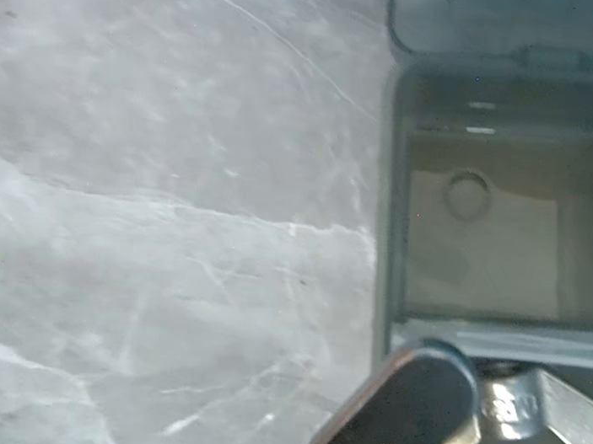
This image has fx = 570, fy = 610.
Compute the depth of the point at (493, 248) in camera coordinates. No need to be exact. Approx. 176mm
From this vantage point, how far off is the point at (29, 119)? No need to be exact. Approx. 205mm
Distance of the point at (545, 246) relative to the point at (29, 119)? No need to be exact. Approx. 178mm
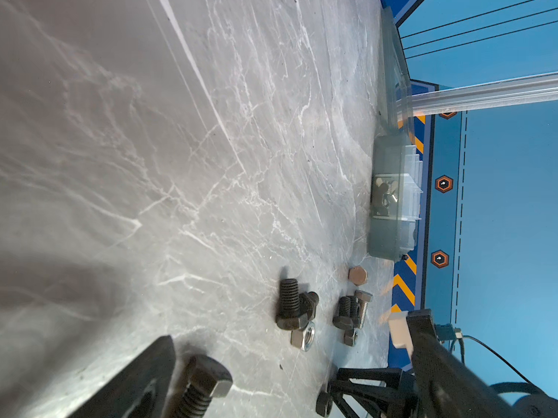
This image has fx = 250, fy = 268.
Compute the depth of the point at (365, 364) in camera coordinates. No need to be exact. Approx. 452mm
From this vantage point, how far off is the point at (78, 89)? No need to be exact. Approx. 91mm
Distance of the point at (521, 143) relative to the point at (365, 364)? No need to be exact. Approx. 628mm
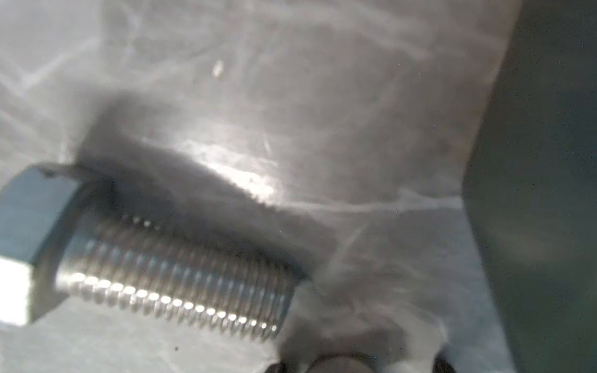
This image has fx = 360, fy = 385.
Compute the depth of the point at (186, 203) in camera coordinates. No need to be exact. Approx. 79mm
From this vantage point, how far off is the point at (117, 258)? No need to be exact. Approx. 68mm
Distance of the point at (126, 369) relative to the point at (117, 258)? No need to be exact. Approx. 59mm
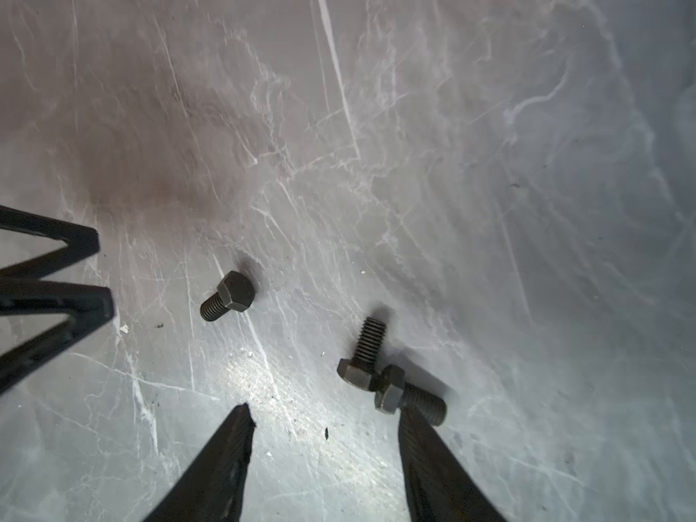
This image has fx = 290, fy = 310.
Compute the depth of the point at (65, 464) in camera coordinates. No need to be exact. Approx. 214mm
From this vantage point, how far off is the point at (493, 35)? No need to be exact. Approx. 166mm
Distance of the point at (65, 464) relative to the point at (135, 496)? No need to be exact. Approx. 70mm
